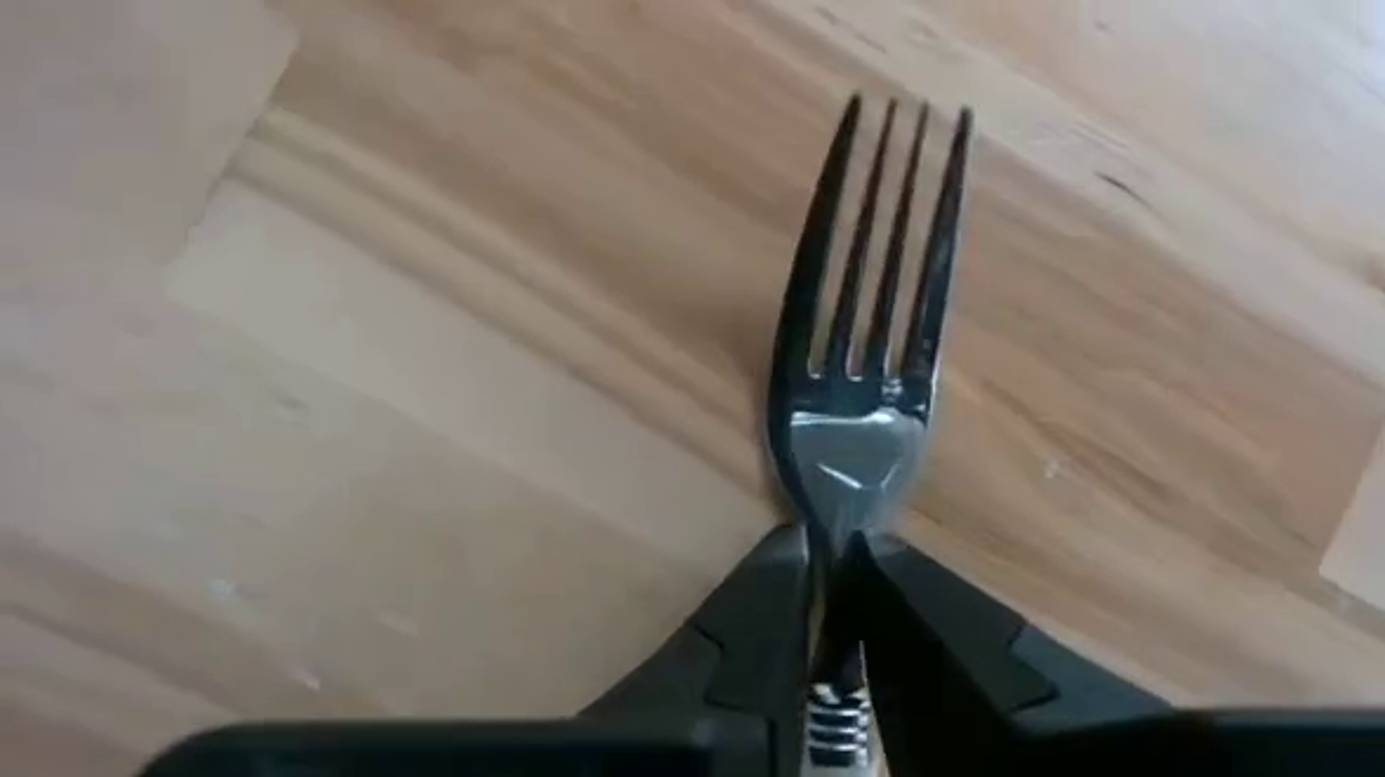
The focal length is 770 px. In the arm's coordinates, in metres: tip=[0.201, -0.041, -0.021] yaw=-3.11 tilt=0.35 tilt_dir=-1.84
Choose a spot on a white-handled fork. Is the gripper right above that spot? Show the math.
White-handled fork: at (870, 354)
Spot straight below the gripper: (841, 556)
Error right in the picture ~ 0.002 m
Error up in the picture ~ 0.028 m
Picture right, in the arm's axes = (cos(yaw), sin(yaw)) = (cos(-3.11), sin(-3.11)) = (-1.000, -0.032)
Picture up, in the arm's axes = (-sin(yaw), cos(yaw)) = (0.032, -1.000)
Move = error right * picture right + error up * picture up = 0.002 * (-1.000, -0.032) + 0.028 * (0.032, -1.000) = (-0.001, -0.028) m
New position = tip + move = (0.201, -0.041) + (-0.001, -0.028) = (0.200, -0.069) m
Length of the move = sqrt((-0.001)**2 + (-0.028)**2) = 0.028 m
Lined up (within 0.02 m)? 0.028 >= 0.02, so no
